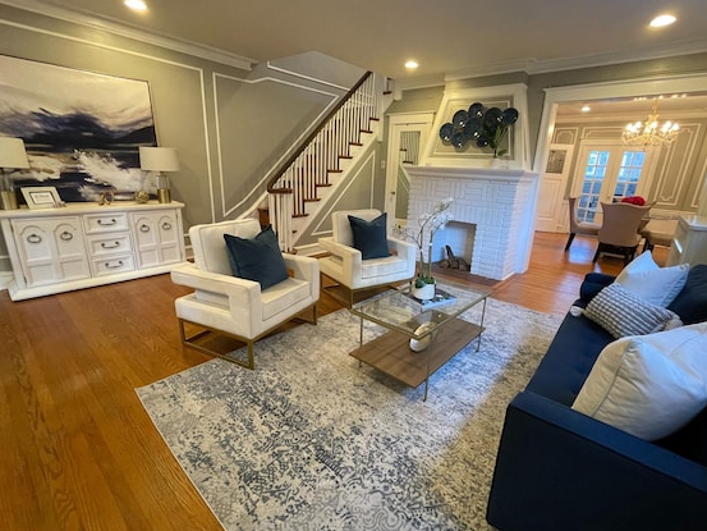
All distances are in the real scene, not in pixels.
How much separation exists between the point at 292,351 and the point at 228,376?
467 mm

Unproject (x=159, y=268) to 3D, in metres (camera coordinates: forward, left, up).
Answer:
(3.95, 2.22, -0.02)

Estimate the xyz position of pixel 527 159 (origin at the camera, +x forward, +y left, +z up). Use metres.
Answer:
(3.93, -2.17, 1.32)

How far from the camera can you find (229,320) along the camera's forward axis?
2253mm

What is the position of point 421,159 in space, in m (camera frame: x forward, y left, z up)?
(4.83, -1.03, 1.59)

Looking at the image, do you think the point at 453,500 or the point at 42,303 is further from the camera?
the point at 42,303

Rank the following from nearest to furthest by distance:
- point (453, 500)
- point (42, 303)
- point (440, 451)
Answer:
point (453, 500), point (440, 451), point (42, 303)

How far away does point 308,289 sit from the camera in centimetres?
272

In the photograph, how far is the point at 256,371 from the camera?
88.1 inches

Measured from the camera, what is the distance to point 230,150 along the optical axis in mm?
4609

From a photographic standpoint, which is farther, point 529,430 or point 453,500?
point 453,500

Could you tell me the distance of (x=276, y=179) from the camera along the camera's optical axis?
4219 millimetres

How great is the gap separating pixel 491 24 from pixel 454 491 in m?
3.52

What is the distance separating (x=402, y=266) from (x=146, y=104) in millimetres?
3383

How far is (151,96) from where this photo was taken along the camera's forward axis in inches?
152

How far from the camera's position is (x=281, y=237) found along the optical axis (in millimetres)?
4463

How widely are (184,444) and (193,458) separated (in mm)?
112

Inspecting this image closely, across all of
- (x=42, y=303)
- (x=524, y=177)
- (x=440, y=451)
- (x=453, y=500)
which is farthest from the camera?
(x=524, y=177)

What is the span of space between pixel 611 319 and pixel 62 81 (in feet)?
16.4

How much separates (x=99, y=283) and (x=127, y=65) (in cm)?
233

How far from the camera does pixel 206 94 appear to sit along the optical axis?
13.9ft

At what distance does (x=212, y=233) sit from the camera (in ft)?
8.01

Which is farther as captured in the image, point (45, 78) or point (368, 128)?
point (368, 128)
